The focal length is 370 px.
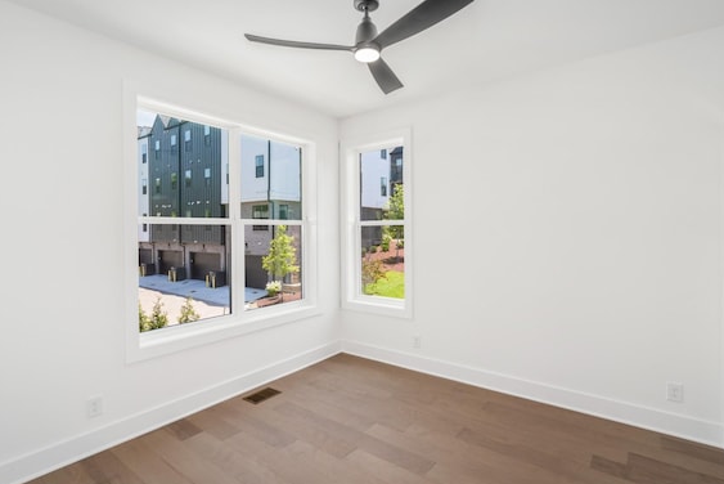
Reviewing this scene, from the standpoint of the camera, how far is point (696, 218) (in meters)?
2.48

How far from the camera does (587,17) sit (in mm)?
2277

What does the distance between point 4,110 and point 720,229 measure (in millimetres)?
4451

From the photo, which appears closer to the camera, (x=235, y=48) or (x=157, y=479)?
(x=157, y=479)

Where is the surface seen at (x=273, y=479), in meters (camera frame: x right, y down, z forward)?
(-0.51, 1.37, 2.20)

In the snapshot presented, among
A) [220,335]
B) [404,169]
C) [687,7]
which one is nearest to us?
[687,7]

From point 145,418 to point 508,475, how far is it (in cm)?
246

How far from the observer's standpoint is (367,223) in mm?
4323

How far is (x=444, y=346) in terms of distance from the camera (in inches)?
144

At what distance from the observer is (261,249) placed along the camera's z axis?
376 centimetres

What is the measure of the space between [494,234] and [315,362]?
2.30 meters

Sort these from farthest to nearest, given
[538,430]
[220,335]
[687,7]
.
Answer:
[220,335] → [538,430] → [687,7]

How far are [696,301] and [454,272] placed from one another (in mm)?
1742

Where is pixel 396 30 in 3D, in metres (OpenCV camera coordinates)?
(0.18, -1.10, 1.90)

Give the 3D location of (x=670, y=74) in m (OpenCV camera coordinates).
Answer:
(2.15, -1.17, 2.52)

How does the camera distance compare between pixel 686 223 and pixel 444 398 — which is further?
pixel 444 398

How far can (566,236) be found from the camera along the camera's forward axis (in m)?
2.96

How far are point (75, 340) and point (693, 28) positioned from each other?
177 inches

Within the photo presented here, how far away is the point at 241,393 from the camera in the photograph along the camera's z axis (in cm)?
334

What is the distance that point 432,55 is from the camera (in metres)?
2.79

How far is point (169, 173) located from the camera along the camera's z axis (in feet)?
9.90

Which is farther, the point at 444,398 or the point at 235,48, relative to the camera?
the point at 444,398

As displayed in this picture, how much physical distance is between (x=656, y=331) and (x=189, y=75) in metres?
4.00
